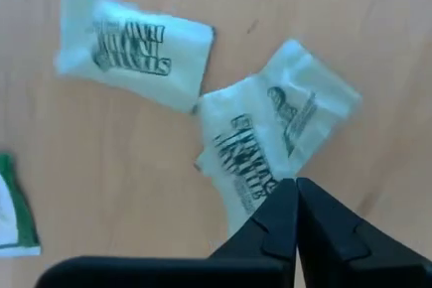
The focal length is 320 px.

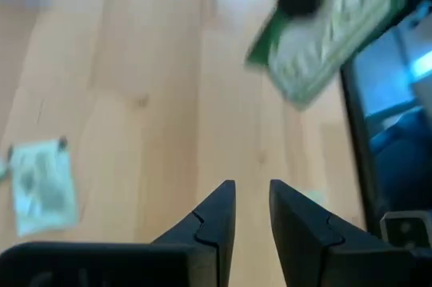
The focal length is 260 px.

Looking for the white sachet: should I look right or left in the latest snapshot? left
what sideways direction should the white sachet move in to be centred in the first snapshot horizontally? right
